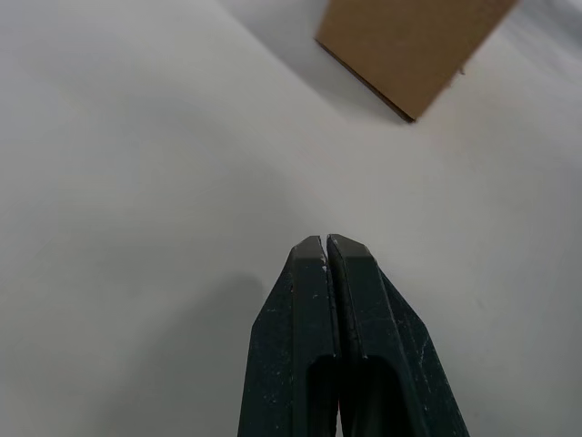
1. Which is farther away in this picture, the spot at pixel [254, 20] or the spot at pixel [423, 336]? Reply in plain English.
Of the spot at pixel [254, 20] and the spot at pixel [423, 336], the one with the larger depth is the spot at pixel [254, 20].
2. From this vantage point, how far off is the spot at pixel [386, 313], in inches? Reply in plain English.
The photo places the spot at pixel [386, 313] at a depth of 2.5 inches.
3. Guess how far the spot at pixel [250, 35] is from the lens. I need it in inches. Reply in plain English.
The distance between the camera and the spot at pixel [250, 35] comes out to 6.6 inches.
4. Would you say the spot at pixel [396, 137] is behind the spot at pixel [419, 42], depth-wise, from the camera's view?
yes
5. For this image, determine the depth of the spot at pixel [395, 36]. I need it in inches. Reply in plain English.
The z-distance from the camera to the spot at pixel [395, 36] is 5.9 inches.
